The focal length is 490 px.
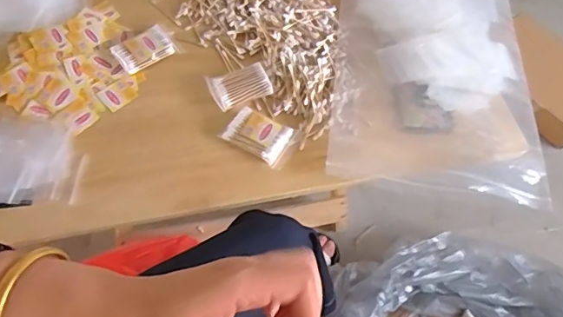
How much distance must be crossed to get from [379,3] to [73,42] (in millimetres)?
457

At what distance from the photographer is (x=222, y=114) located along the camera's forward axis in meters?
0.656

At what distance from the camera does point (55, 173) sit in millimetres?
589

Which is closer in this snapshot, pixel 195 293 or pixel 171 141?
pixel 195 293

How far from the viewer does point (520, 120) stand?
2.274 ft

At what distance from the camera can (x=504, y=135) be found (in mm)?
669

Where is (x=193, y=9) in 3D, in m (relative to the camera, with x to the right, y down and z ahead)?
(-0.135, -0.229, 0.731)

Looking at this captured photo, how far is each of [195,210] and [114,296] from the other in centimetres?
30.2

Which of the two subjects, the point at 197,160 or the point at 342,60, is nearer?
the point at 197,160

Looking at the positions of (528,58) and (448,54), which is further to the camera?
(528,58)

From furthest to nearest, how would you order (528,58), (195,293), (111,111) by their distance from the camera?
(528,58) → (111,111) → (195,293)

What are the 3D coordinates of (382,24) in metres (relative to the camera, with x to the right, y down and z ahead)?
(0.152, -0.202, 0.718)

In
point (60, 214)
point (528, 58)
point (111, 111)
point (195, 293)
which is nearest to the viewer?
point (195, 293)

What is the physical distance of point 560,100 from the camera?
1283mm

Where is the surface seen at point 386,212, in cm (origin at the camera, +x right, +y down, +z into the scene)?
(24.1, 12.1, 114.6)

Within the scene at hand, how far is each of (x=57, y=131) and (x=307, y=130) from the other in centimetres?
31.6

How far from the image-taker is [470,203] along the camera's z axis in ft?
3.936

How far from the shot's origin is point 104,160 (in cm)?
61.4

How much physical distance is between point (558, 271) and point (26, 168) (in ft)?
3.498

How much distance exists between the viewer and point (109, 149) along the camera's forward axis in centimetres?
62.3

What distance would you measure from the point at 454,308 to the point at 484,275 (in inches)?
4.03

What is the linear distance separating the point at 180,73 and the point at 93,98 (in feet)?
0.396

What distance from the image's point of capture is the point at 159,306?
0.289m
